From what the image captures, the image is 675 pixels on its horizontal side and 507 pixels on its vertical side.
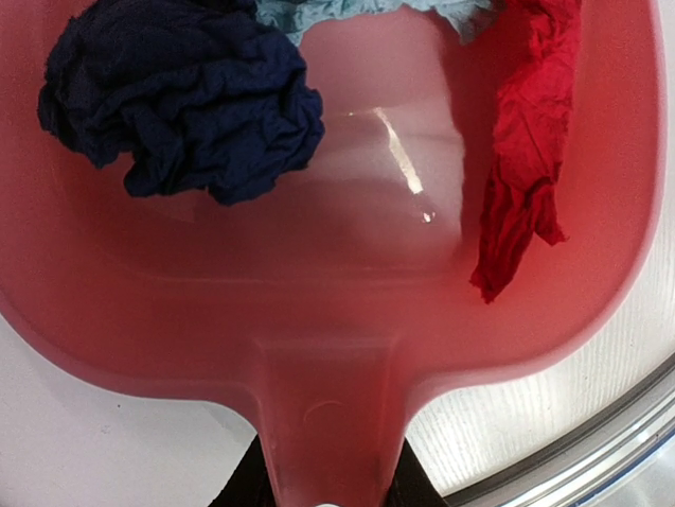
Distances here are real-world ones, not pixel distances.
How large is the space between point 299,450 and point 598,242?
0.074 m

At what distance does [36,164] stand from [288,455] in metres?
0.082

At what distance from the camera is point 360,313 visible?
0.259 ft

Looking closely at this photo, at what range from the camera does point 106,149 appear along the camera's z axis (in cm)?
5.4

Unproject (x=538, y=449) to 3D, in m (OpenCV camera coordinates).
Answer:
(0.094, 0.091, 0.134)

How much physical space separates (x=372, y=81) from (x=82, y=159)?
2.72 inches

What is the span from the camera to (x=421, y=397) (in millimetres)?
62

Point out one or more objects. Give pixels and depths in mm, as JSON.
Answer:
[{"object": "pink dustpan", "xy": [318, 307], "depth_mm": 81}, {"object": "navy wad", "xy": [180, 100], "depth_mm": 53}, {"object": "light blue wad", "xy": [318, 13], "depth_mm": 61}, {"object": "long red wad", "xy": [523, 147], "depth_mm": 63}]

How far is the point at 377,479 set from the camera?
0.200 feet

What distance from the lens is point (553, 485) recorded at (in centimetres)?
13.5

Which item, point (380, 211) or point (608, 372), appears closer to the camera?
point (380, 211)

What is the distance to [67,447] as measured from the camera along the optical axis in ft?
0.346

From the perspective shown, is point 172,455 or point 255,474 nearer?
point 255,474

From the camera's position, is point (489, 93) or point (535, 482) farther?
point (535, 482)

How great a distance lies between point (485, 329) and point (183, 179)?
66 millimetres

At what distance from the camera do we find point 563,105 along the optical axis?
0.061 metres

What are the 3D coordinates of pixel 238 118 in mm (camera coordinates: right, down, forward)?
(-17, -23, 58)

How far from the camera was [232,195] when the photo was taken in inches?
2.59
